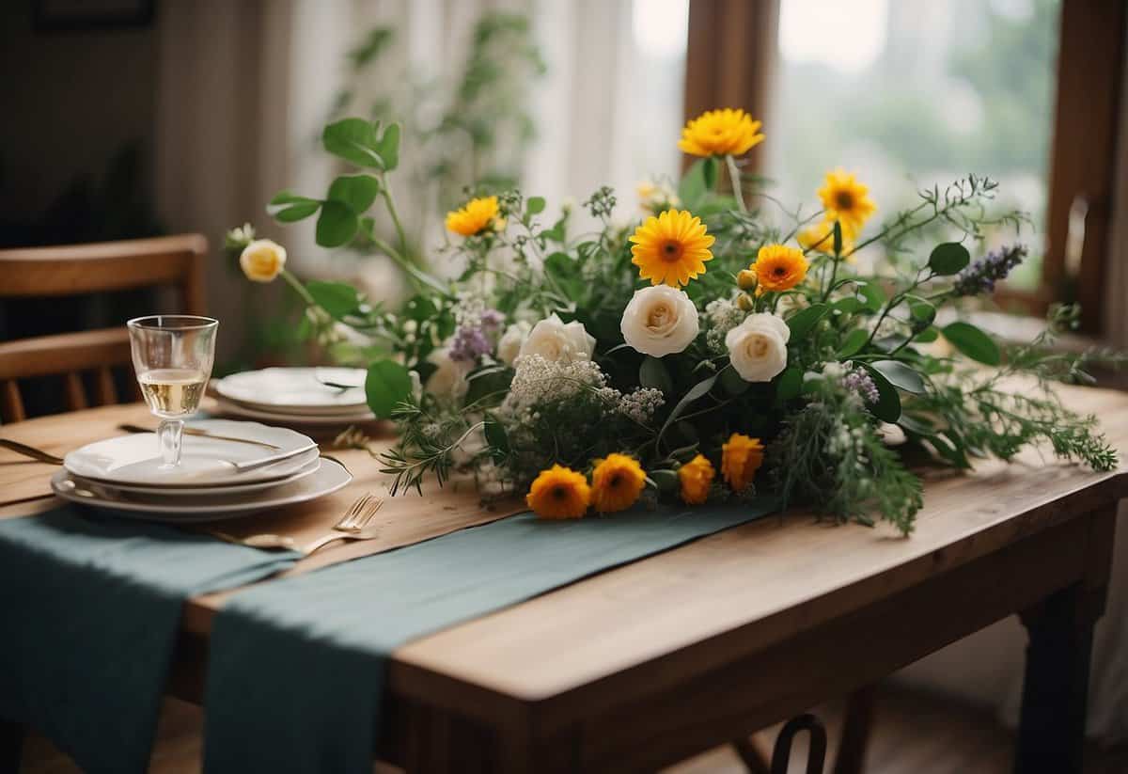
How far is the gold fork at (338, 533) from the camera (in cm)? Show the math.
Edges: (221, 539), (383, 498)
Physical span ≈ 15.4 cm
Apparent span = √((383 − 221)² + (539 − 498)²) = 167 px
Focal length ≈ 1260 px
Depth = focal length × physical span ÷ apparent span = 1260 × 15.4 ÷ 167 = 116.2 cm
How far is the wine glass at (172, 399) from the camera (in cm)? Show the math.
Edges: (151, 315), (173, 467)
Physical span ≈ 14.6 cm
Apparent span = √((173 − 151)² + (467 − 315)²) = 154 px
Depth = focal length × physical span ÷ apparent span = 1260 × 14.6 ÷ 154 = 119.5 cm
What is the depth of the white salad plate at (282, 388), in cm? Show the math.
Edges: (215, 389), (364, 386)
Physical span ≈ 19.8 cm
Apparent span = √((364 − 215)² + (389 − 386)²) = 149 px
Depth = focal length × physical span ÷ apparent span = 1260 × 19.8 ÷ 149 = 167.4 cm
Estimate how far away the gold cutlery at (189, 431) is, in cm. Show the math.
Edges: (118, 427), (277, 446)
Physical span ≈ 17.5 cm
Apparent span = √((277 − 118)² + (446 − 427)²) = 160 px
Depth = focal length × physical span ÷ apparent span = 1260 × 17.5 ÷ 160 = 137.8 cm
